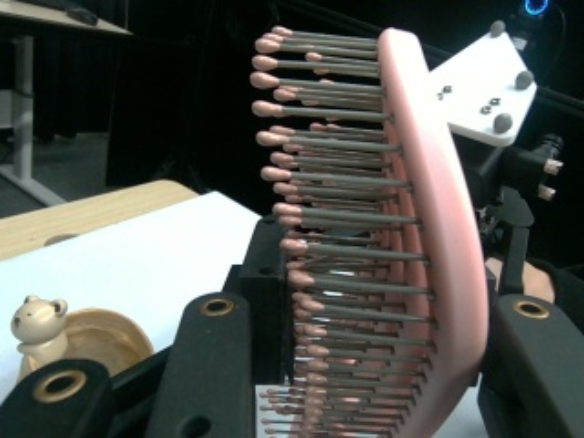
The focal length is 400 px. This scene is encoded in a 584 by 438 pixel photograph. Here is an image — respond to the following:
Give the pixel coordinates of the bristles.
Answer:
[329, 227]

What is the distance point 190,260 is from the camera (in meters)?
0.489

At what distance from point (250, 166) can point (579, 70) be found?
1.107 m

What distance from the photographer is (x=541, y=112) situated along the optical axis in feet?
3.473

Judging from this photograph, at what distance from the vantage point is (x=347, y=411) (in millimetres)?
86

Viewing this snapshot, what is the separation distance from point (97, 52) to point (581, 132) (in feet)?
7.040

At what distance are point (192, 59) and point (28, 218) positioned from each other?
115.8 centimetres

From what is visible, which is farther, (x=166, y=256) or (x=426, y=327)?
(x=166, y=256)

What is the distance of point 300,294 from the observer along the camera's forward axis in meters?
0.077

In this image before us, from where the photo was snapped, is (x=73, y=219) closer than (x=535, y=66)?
Yes

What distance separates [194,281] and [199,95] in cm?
123.2

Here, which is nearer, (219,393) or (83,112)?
(219,393)

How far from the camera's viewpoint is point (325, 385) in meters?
0.082

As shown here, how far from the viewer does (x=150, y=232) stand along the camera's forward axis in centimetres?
51.3

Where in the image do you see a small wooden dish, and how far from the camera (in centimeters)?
(104, 338), 28.9 centimeters

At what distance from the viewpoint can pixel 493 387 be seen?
6.9 centimetres

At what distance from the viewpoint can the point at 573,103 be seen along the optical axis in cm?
101.0

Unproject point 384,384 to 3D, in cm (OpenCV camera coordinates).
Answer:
(1.8, 3.3, 7.8)

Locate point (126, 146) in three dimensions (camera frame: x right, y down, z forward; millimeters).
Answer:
(-669, -293, 1647)
